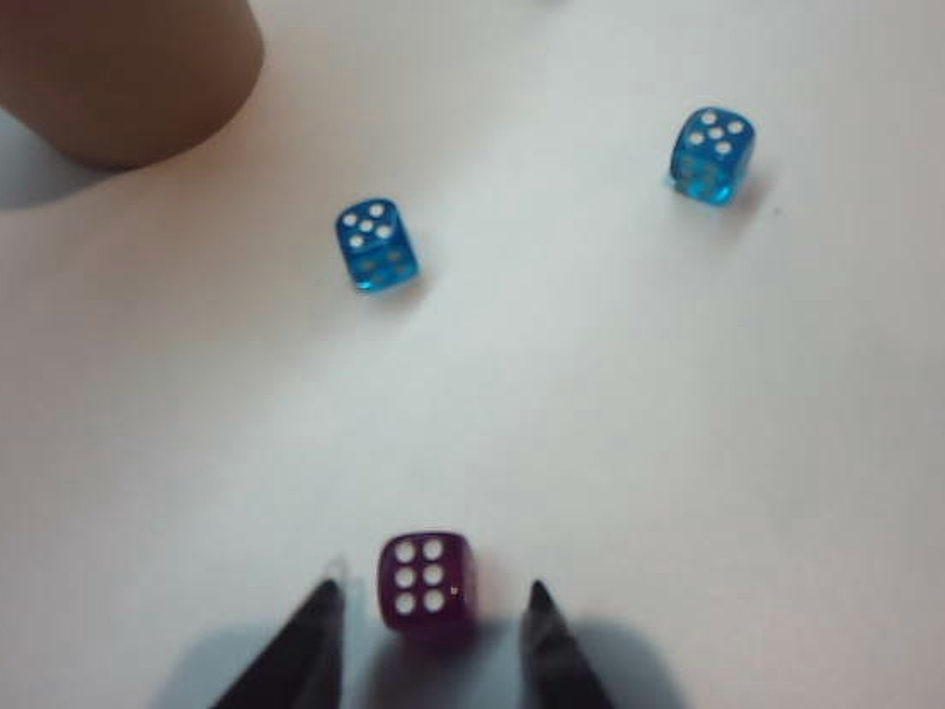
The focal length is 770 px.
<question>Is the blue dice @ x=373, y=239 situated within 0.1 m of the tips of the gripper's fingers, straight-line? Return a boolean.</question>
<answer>true</answer>
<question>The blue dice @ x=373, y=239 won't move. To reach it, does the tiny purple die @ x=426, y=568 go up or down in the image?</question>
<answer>up</answer>
